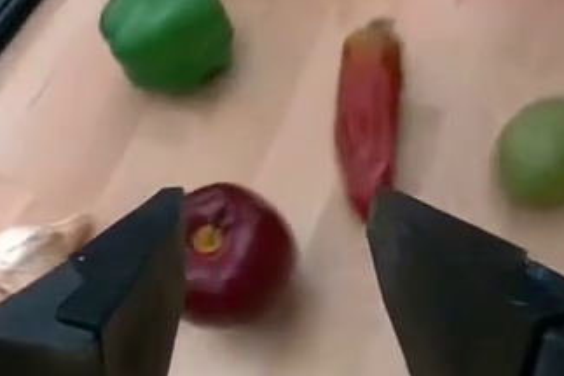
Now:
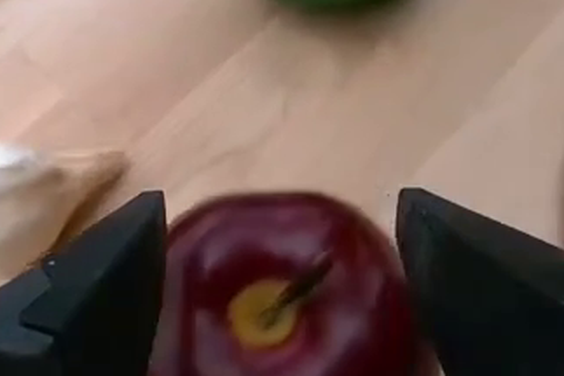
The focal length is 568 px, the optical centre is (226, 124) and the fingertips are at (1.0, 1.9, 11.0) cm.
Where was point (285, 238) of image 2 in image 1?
[205, 206]
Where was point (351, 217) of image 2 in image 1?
[236, 189]
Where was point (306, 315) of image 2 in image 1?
[225, 235]
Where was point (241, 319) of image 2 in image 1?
[199, 245]
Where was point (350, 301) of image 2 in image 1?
[244, 225]
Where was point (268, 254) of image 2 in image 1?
[200, 215]
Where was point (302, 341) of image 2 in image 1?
[227, 247]
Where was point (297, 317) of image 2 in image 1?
[221, 236]
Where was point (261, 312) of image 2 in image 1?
[206, 239]
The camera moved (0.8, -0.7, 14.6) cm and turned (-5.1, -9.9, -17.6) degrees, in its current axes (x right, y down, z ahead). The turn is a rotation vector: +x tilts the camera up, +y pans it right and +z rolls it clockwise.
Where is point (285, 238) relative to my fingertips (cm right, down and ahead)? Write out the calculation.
In image 1: (205, 206)
Lens distortion: small
With the camera's turn undone = (205, 206) rotated by (5.1, 9.9, 17.6) degrees = (286, 161)
Shift in y = 161 - 238 = -77 px
Pixels from centre = 161 - 124 = 37 px
Depth = (focal length * move down - pixels from centre * move ahead) / shift = (568 * (-0.7) - 37 * 14.6) / (-77) = (-397.6 - 540.2) / (-77) = -937.8 / (-77) = 12.2 cm
Right of the camera = (x - centre x) * depth / focal length = (285 - 226) * 12.2 / 568 = 1.3 cm
Down from the camera = (y - centre y) * depth / focal length = (238 - 124) * 12.2 / 568 = 2.4 cm
From the fingertips = (right, down, depth) - fingertips = (1.3, 2.4, 12.2) - (1.0, 1.9, 11.0) = (0.3, 0.5, 1.2) cm
Would closing now pinch that exact spot? maybe
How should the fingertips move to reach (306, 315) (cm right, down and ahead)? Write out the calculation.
In image 1: (225, 235)
Lens distortion: small
With the camera's turn undone = (225, 235) rotated by (5.1, 9.9, 17.6) degrees = (296, 194)
Shift in y = 194 - 315 = -121 px
Pixels from centre = 194 - 124 = 70 px
Depth = (focal length * move down - pixels from centre * move ahead) / shift = (568 * (-0.7) - 70 * 14.6) / (-121) = (-397.6 - 1022) / (-121) = -1419.6 / (-121) = 11.7 cm
Right of the camera = (x - centre x) * depth / focal length = (306 - 226) * 11.7 / 568 = 1.6 cm
Down from the camera = (y - centre y) * depth / focal length = (315 - 124) * 11.7 / 568 = 3.9 cm
From the fingertips = (right, down, depth) - fingertips = (1.6, 3.9, 11.7) - (1.0, 1.9, 11.0) = (0.6, 2.0, 0.7) cm
Would closing now pinch that exact spot? no
